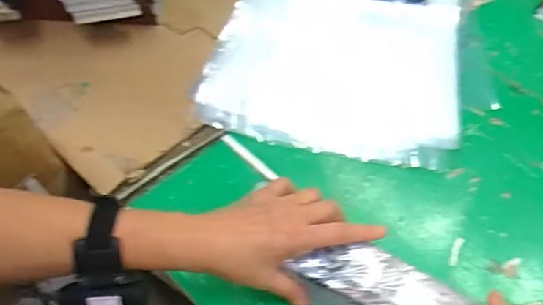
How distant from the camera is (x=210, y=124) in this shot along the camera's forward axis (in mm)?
626

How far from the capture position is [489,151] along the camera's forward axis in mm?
590

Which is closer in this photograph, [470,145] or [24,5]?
[470,145]

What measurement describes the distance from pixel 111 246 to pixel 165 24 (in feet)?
1.379

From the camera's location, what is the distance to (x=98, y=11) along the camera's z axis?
673 millimetres

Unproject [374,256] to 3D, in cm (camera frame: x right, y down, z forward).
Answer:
(9.6, 9.7, 46.8)

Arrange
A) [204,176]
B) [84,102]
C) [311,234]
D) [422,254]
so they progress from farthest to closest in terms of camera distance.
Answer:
[84,102] → [204,176] → [422,254] → [311,234]

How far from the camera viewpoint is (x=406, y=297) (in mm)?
440

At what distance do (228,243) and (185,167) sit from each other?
7.49 inches

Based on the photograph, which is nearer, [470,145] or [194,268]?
[194,268]

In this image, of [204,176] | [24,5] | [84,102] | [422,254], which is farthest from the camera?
[24,5]

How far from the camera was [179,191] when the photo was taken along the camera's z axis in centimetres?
57.7

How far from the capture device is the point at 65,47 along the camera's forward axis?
0.725 meters

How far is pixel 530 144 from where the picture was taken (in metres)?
0.594

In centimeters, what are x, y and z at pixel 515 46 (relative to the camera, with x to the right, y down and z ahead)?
(33.3, -14.3, 70.0)

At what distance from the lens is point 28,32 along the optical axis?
2.439 feet

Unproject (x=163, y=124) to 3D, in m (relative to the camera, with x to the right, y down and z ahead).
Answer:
(-0.127, -0.031, 0.629)

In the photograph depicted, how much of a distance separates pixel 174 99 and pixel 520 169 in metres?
0.421

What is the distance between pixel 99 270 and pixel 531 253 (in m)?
0.417

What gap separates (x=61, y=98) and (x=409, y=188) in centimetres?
43.8

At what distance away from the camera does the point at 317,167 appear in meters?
0.591

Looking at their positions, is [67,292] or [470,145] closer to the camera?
[67,292]

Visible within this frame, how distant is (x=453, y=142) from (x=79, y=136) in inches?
17.18
